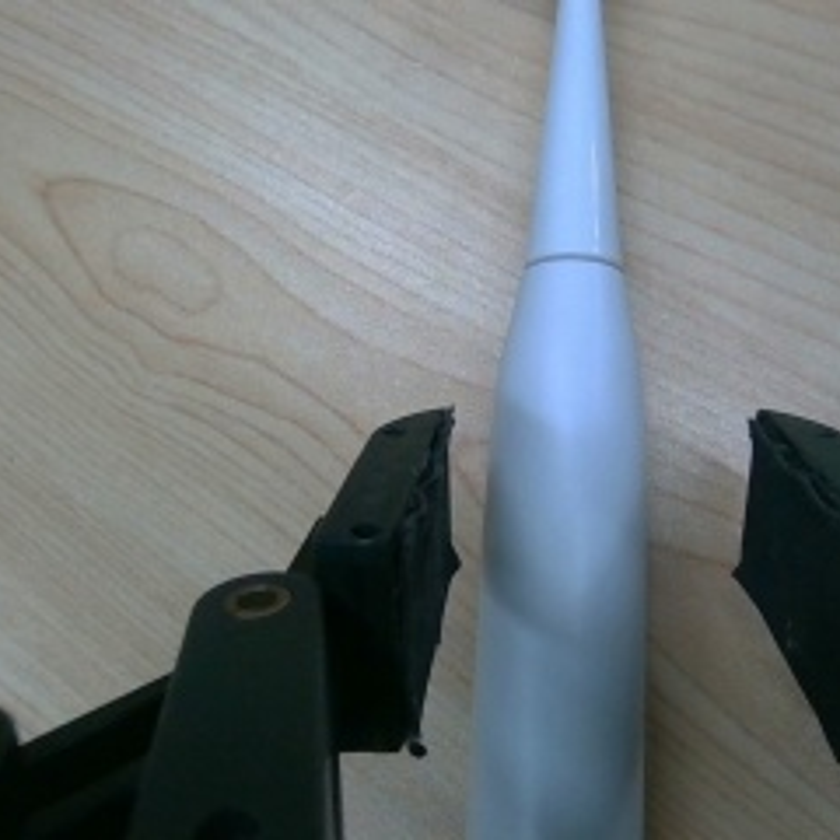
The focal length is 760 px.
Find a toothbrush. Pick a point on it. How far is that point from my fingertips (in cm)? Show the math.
Where the fingertips would meet: pixel (594, 463), depth ≈ 11.2 cm
Toothbrush: pixel (558, 691), depth ≈ 10.0 cm
Ahead = object depth - fingertip depth = 10.0 - 11.2 = -1.2 cm
Right of the fingertips ≈ -0.6 cm
Down from the fingertips ≈ 2.9 cm
Total distance = √(ahead² + right² + down²) = √((-1.2)² + (-0.6)² + 2.9²) = 3.2 cm
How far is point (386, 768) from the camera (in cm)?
12.3
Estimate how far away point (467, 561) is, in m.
0.12
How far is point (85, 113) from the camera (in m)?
0.15
